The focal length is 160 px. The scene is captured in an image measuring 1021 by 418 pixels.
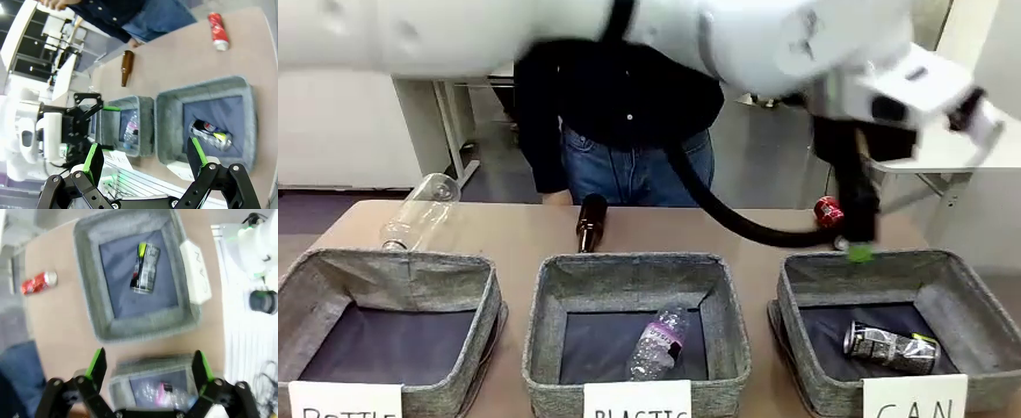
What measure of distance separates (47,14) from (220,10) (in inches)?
204.65

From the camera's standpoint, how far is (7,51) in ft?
11.236

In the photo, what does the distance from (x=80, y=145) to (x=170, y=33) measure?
0.571m

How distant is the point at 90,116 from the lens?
1.072ft

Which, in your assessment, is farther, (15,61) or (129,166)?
(15,61)

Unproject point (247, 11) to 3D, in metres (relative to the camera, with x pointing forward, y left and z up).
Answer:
(0.365, -0.362, 0.320)

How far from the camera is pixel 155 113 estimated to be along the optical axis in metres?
0.483

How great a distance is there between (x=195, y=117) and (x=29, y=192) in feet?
16.751

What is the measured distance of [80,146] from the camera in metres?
0.333

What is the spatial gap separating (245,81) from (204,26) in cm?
33.1

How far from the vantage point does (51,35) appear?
12.931 ft

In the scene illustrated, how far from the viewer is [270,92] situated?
1.021ft

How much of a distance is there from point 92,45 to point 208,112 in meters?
4.129

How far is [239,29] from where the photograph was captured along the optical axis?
1.286ft

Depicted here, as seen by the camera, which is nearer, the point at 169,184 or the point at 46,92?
the point at 169,184

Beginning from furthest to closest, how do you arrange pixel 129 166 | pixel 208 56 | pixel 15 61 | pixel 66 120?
pixel 15 61 > pixel 129 166 > pixel 208 56 > pixel 66 120

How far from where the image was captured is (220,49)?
43.0 cm

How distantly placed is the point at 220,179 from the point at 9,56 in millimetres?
5561

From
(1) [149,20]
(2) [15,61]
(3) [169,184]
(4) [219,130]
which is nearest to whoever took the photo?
(4) [219,130]

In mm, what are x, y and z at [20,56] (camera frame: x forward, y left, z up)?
(3909, 3846, 1660)

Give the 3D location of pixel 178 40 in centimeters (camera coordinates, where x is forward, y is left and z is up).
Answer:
(59.1, -16.1, 27.3)

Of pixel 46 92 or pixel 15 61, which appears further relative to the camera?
pixel 46 92

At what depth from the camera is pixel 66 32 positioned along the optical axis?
3.962 m
